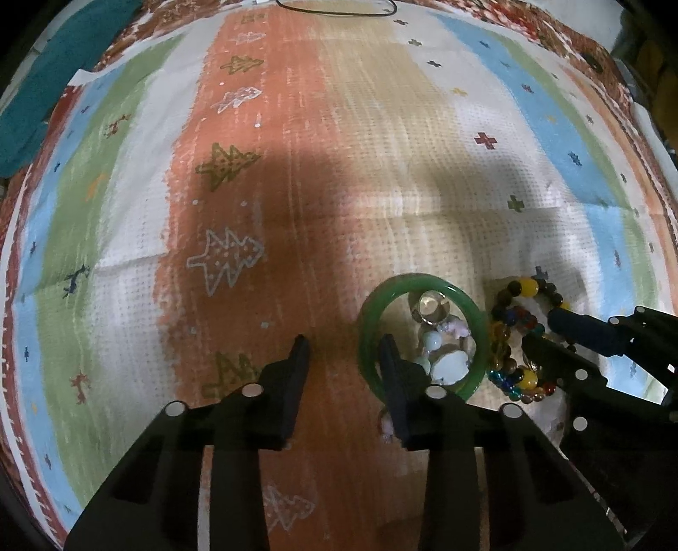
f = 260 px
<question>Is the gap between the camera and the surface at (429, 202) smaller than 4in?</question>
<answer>no</answer>
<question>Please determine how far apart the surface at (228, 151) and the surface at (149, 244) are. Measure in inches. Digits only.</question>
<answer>3</answer>
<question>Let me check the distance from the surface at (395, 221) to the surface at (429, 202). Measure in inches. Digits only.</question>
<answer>1</answer>
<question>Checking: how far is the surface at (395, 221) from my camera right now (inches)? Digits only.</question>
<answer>5</answer>
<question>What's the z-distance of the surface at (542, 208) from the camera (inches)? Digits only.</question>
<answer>6</answer>
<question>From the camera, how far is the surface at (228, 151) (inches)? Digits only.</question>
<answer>6</answer>
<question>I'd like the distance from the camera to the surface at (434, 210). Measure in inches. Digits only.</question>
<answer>6</answer>
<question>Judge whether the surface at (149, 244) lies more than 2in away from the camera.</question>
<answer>yes</answer>
